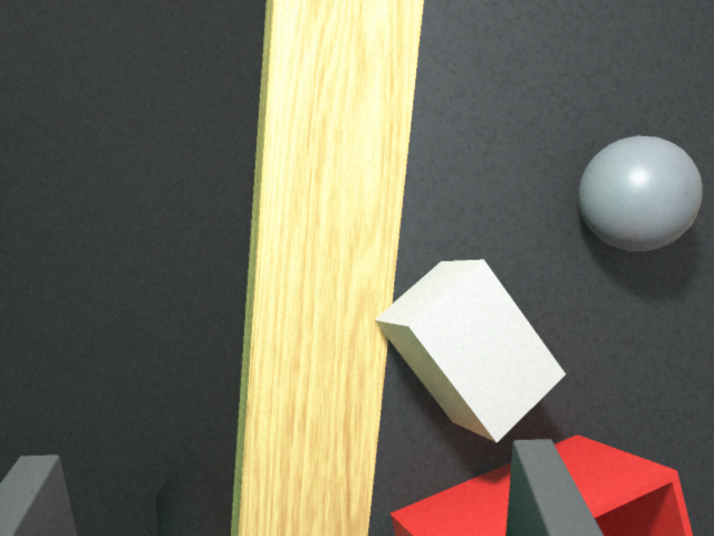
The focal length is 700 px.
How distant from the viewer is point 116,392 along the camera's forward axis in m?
1.105

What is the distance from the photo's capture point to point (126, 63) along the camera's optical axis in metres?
1.114

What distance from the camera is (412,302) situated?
373 mm

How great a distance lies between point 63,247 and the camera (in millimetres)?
1083

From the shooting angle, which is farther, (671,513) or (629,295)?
(629,295)

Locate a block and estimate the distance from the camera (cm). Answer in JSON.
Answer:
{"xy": [471, 347], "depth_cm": 35.2}

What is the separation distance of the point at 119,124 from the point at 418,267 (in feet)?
2.799

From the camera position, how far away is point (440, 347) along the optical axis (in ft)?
1.138

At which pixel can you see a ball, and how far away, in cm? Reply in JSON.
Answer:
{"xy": [640, 193], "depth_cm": 37.5}

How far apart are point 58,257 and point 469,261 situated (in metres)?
0.884

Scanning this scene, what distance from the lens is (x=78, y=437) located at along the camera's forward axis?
108.7cm

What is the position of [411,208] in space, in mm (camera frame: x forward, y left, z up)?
(398, -31, 34)

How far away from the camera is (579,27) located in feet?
1.424

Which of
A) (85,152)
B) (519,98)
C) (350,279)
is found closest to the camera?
(350,279)

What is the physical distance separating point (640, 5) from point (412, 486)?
0.334 metres

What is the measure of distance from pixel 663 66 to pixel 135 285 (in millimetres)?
877

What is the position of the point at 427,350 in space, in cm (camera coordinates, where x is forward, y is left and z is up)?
(34.5, -3.5, -4.1)

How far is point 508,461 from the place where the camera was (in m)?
0.416

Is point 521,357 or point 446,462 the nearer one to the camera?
point 521,357
